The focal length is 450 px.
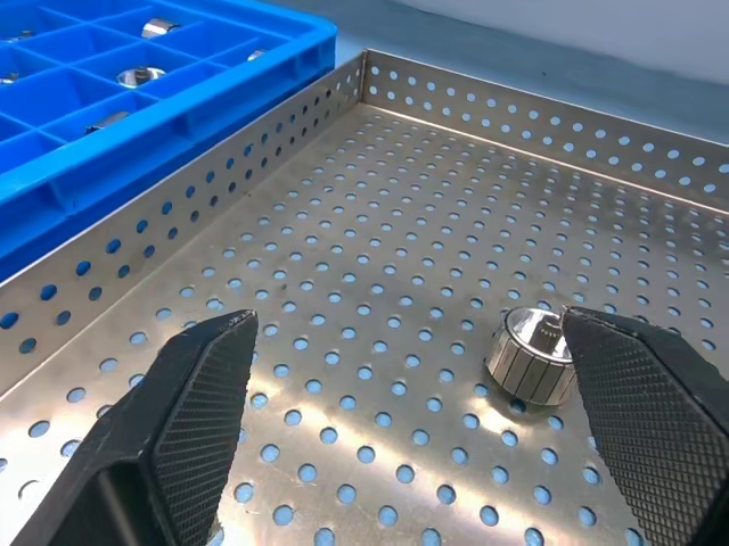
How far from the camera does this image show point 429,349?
0.674 ft

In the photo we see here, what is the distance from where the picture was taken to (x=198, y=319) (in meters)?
0.207

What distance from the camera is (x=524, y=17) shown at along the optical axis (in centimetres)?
48.4

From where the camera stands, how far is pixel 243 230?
251 mm

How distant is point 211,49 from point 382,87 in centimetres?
13.7

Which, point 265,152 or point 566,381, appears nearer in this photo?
point 566,381

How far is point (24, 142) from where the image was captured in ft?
0.765

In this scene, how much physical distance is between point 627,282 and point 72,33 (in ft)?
1.324

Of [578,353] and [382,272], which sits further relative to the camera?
[382,272]

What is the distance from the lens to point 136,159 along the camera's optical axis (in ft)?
0.701

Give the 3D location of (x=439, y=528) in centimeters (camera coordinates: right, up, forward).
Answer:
(2.7, -8.8, 15.3)

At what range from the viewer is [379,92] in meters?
0.354

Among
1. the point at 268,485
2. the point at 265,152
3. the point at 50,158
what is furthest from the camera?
the point at 265,152

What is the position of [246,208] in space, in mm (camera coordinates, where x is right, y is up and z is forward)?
(-66, 37, 263)

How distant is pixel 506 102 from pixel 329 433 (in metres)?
0.261

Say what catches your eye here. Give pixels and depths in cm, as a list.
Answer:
- roller (531, 353): 17.3 cm

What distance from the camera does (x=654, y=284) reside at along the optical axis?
24.7cm
